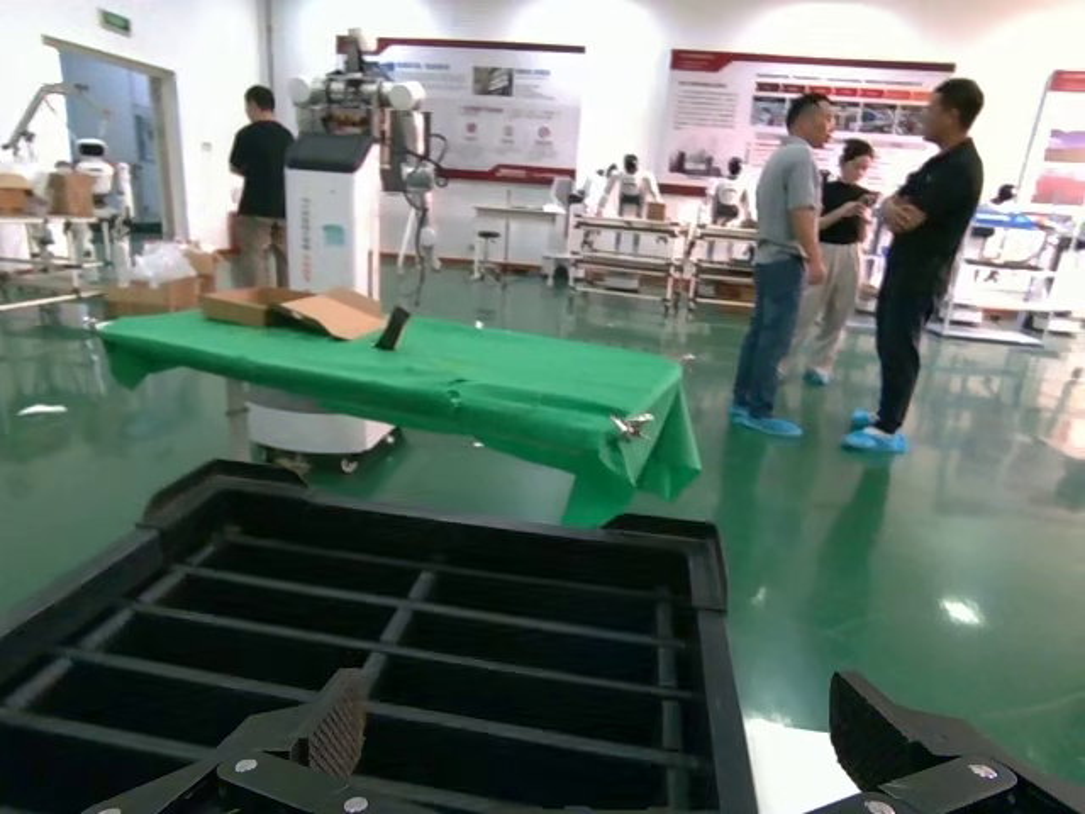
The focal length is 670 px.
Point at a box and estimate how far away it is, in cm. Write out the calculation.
Location: (70, 187)
Opposite edges: (71, 173), (71, 216)
Size in the image = 216 - 173 = 43 px
Physical size ≈ 26.0 cm
Distance = focal length · physical size / size in the image = 670 · 26.0 / 43 = 405.1 cm
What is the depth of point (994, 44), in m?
6.041
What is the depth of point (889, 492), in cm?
270.8
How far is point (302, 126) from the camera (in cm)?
249.5
